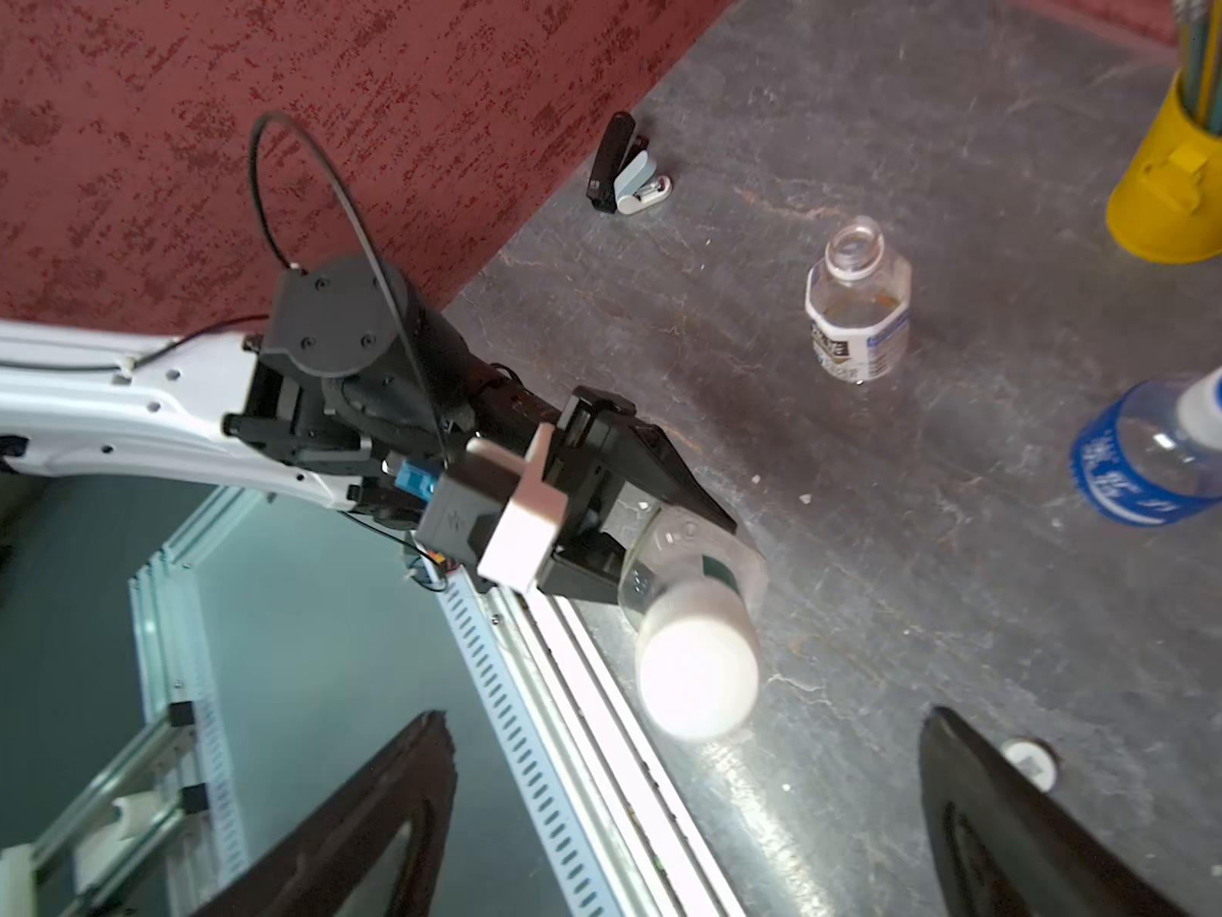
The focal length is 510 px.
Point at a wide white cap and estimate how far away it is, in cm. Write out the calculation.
Position in the image: (695, 641)
Endpoints: (636, 666), (758, 653)
Apparent span = √((758 - 636)² + (666 - 653)²) = 123 px
Actual span ≈ 3.7 cm
Depth = focal length × actual span / apparent span = 510 × 3.7 / 123 = 15.3 cm
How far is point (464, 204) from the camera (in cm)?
68.3
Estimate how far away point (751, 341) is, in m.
0.520
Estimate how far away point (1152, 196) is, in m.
0.371
